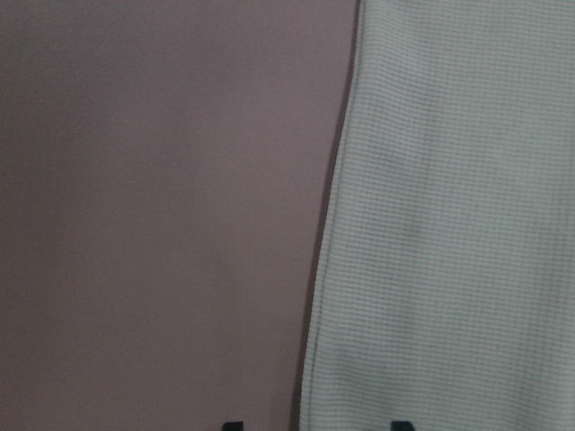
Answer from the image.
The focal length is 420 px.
Input: How far is it from pixel (48,224) over to pixel (472,117)? (in millimetres) No need to be exact. Leave out the unit.
Output: 174
Input: What is the Euclidean distance between pixel (518,403) and pixel (513,417)? (in millimetres) No need to be exact. Leave out the unit.
Output: 6
Input: For this image, determine the depth of pixel (513,417). (in millimetres) No need to be exact. Leave out the unit.
Output: 157
Input: How far would I have to move to get from pixel (475,21) to pixel (511,62) in a straight line? (in millimetres) No need to be exact. Leave out the unit.
Output: 22
Input: Find the depth of pixel (475,21). (in millimetres) No need to be exact. Leave out the unit.
Output: 166
Input: Give me the depth of pixel (472,117). (in millimetres) No need to be exact. Leave out the unit.
Output: 165
Input: Give me the depth of pixel (48,224). (in millimetres) No need to be exact. Leave out the unit.
Output: 168
Input: Compute the depth of pixel (237,309) in camera coordinates. (in millimetres) No need to be exact. Leave out the unit.
Output: 164
